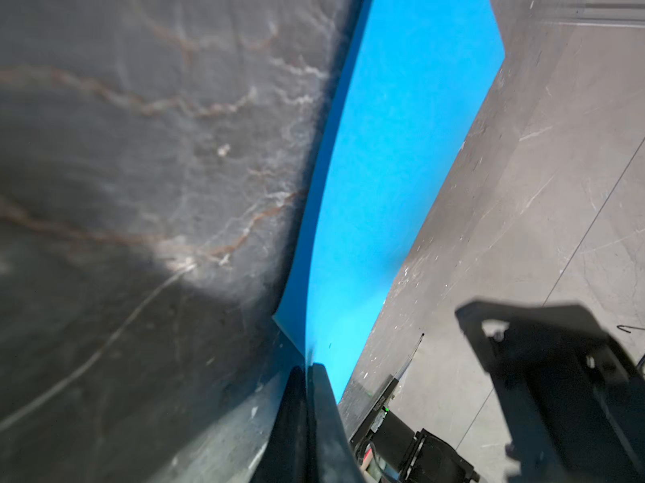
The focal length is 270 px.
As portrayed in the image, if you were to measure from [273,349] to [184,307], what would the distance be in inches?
1.76

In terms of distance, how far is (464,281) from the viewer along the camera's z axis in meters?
0.695

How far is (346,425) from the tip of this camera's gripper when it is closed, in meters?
0.248

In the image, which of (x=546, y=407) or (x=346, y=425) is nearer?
(x=546, y=407)

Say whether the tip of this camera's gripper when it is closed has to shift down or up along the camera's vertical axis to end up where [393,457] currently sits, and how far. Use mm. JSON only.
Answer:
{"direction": "down", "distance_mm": 265}

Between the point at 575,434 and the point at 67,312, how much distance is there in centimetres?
22.4

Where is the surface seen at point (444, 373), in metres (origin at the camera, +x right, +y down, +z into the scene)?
(0.311, 0.316, 0.731)

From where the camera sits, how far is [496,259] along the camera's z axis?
2.165 feet

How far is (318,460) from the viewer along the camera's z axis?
0.064 metres

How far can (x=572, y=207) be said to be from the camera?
1.926 ft

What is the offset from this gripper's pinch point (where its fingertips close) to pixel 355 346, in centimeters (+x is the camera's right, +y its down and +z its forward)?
(2.5, 1.1, 6.7)

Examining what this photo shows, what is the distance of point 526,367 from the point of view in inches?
7.00

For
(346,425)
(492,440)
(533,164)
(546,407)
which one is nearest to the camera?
(546,407)

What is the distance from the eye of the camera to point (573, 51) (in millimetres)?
559

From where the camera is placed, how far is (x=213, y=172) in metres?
0.045

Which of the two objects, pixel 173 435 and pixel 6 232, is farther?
pixel 173 435

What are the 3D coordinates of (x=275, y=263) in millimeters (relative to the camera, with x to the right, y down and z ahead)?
(-12, 5, 71)

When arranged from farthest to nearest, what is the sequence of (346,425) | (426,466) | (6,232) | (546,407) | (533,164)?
(533,164)
(426,466)
(346,425)
(546,407)
(6,232)

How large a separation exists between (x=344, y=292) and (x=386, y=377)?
1.268ft

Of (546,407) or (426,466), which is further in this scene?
(426,466)

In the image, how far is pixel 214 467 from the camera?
9.3cm

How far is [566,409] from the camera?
0.162 m

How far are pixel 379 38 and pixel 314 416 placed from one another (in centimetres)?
9.0

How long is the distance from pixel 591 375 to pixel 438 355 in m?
0.632

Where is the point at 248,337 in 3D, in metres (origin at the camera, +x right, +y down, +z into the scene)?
(-0.021, 0.025, 0.075)

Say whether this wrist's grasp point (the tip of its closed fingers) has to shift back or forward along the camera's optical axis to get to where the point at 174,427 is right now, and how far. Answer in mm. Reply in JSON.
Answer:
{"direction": "back", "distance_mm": 30}

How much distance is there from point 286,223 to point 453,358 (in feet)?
2.579
